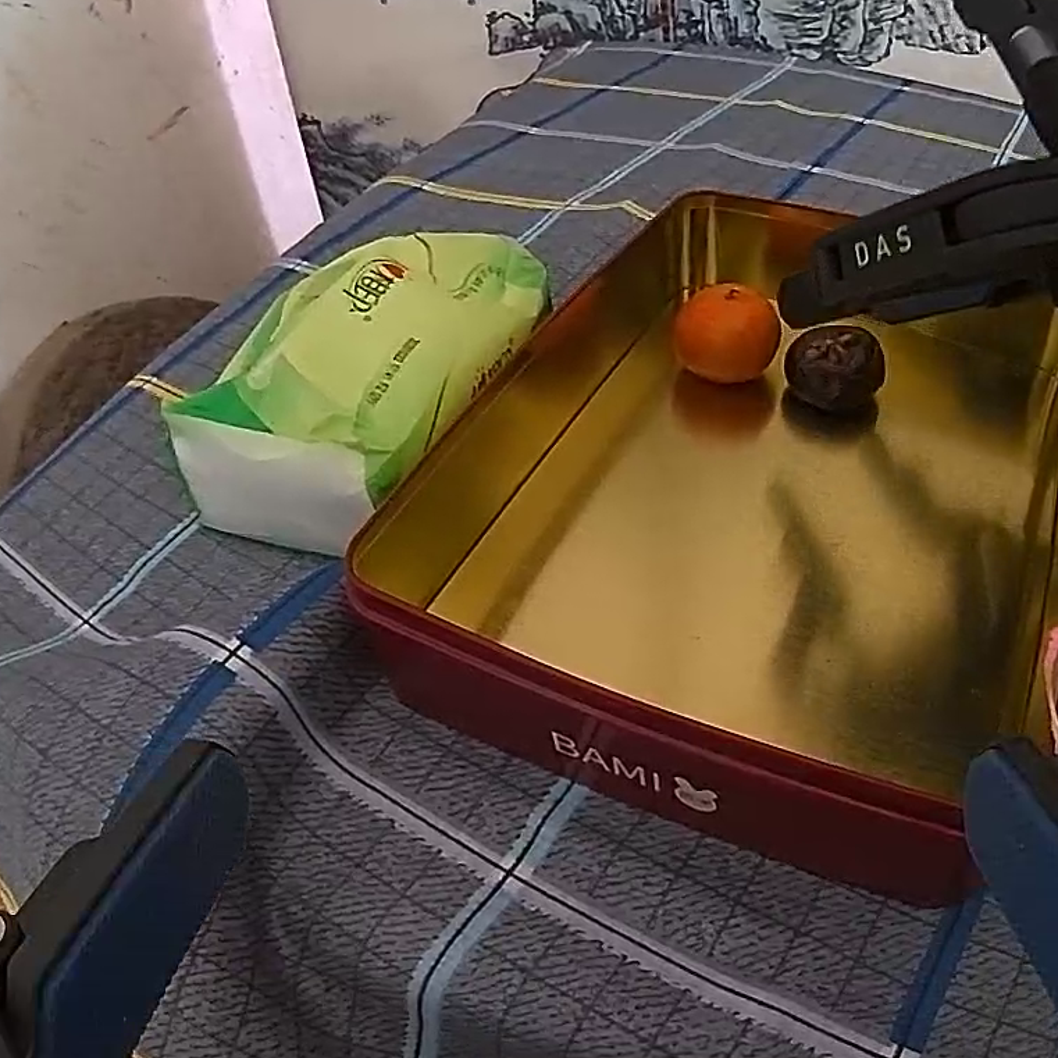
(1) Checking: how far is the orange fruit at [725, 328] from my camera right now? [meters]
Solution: 0.31 meters.
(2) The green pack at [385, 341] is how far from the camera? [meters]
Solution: 0.27 meters.
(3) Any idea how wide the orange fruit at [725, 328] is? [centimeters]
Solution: 4 centimeters.
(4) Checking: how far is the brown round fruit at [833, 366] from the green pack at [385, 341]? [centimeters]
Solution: 16 centimeters.
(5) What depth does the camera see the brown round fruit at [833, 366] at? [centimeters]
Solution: 30 centimeters.
